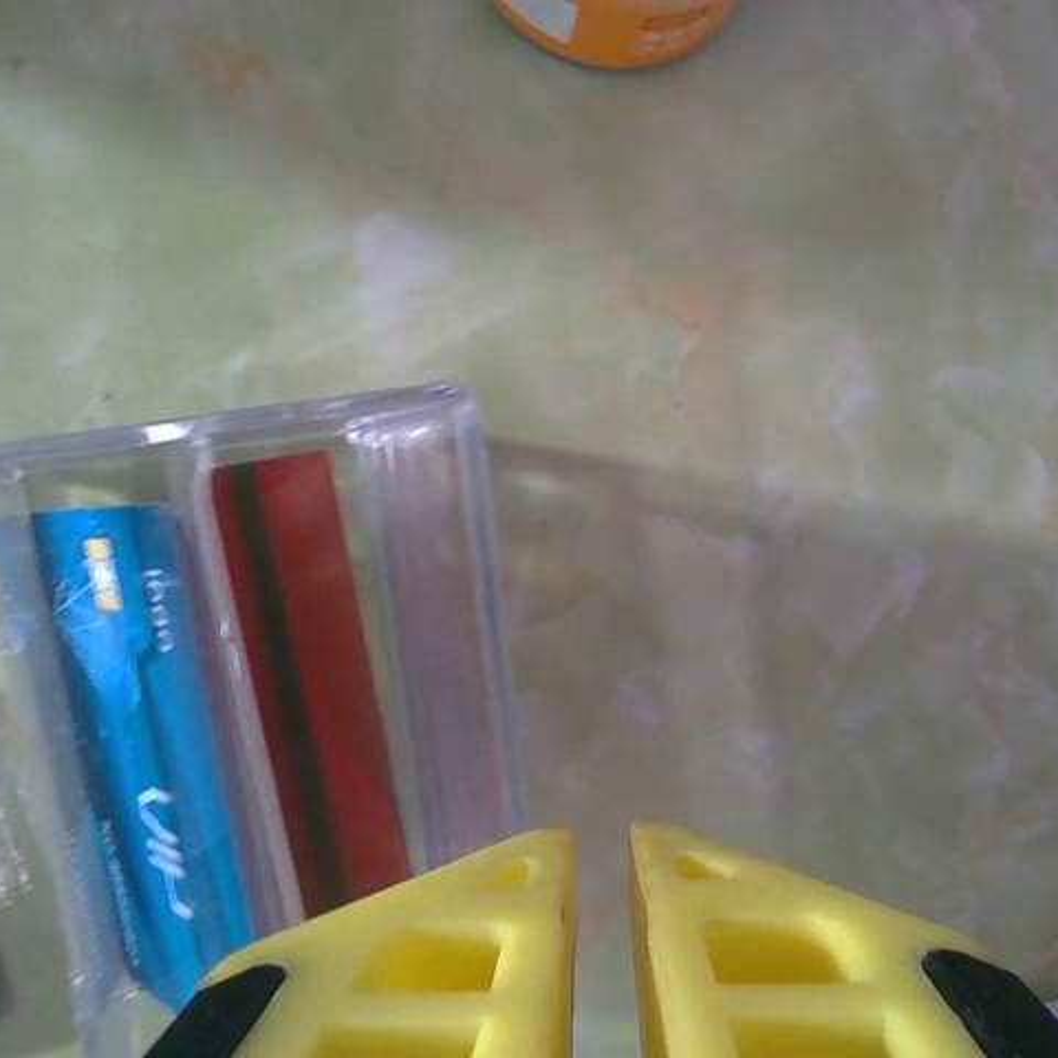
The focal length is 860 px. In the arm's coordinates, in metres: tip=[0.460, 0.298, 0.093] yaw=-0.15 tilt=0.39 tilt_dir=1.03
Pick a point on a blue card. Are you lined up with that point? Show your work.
Blue card: at (131, 728)
Going straight down, the gripper lands at: (541, 690)
Offset right in the image: about -0.066 m
Offset up in the image: about 0.005 m (measured parallel to the ground, though from here the point appears below the landing spot)
Image right, in the arm's axes = (cos(yaw), sin(yaw)) = (cos(-0.15), sin(-0.15)) = (0.989, -0.149)
Image up, in the arm's axes = (-sin(yaw), cos(yaw)) = (0.149, 0.989)
Move = offset right * image right + offset up * image up = -0.066 * (0.989, -0.149) + 0.005 * (0.149, 0.989) = (-0.065, 0.015) m
New position = tip + move = (0.460, 0.298) + (-0.065, 0.015) = (0.395, 0.313) m
Distance to move = sqrt((-0.065)^2 + 0.015^2) = 0.067 m
Lined up (within 0.02 m)? 0.067 >= 0.02, so no
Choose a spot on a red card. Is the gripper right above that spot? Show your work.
Red card: at (307, 662)
Going straight down, the gripper lands at: (541, 690)
Offset right in the image: about -0.035 m
Offset up in the image: about 0.019 m
Image right, in the arm's axes = (cos(yaw), sin(yaw)) = (cos(-0.15), sin(-0.15)) = (0.989, -0.149)
Image up, in the arm's axes = (-sin(yaw), cos(yaw)) = (0.149, 0.989)
Move = offset right * image right + offset up * image up = -0.035 * (0.989, -0.149) + 0.019 * (0.149, 0.989) = (-0.032, 0.024) m
New position = tip + move = (0.460, 0.298) + (-0.032, 0.024) = (0.428, 0.322) m
Distance to move = sqrt((-0.032)^2 + 0.024^2) = 0.040 m
Lined up (within 0.02 m)? 0.040 >= 0.02, so no
